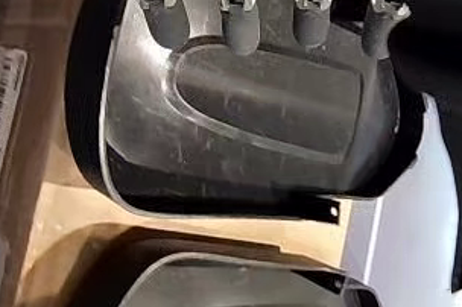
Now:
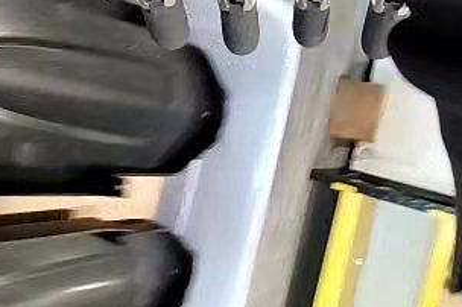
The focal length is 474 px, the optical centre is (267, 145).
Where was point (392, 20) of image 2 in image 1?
on the gripper
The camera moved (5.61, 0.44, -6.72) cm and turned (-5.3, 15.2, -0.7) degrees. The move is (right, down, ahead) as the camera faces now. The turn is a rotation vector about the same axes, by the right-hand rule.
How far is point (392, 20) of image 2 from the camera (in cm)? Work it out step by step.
Same point in image 1: it moves with the camera, so can't triangulate
Depth ≈ 14.1 cm
